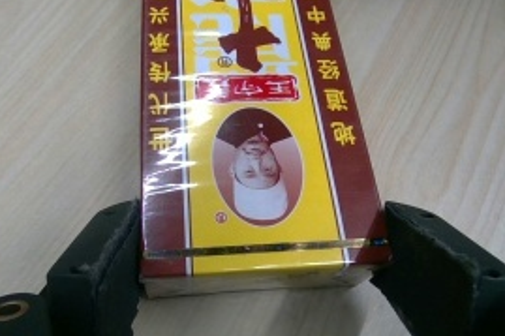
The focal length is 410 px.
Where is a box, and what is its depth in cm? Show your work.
Position in the image: (261, 209)
Endpoints: (143, 137), (363, 137)
Span in the image = 363 - 143 = 220 px
Physical span ≈ 4.9 cm
Depth = focal length * physical span / span in the image = 410 * 4.9 / 220 = 9.1 cm
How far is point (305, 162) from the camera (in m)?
0.09
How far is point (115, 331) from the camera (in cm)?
7.3
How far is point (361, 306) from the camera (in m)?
0.11
